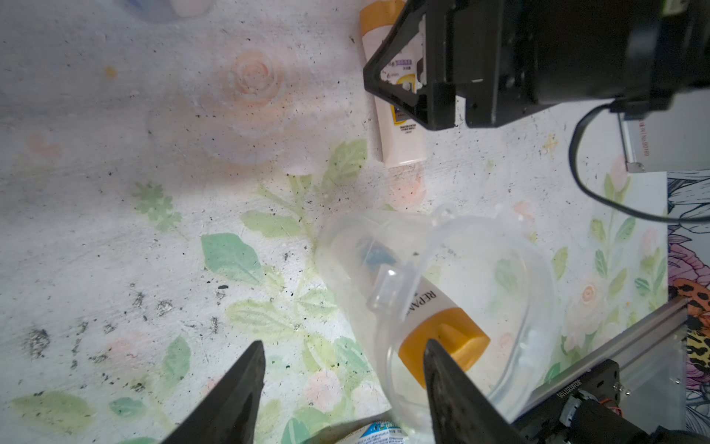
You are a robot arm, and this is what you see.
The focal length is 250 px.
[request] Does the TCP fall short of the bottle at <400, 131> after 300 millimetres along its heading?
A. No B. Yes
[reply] A
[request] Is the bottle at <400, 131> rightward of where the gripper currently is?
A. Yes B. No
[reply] A
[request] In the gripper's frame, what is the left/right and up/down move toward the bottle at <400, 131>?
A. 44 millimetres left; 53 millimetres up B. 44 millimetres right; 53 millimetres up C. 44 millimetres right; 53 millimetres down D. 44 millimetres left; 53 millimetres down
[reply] B
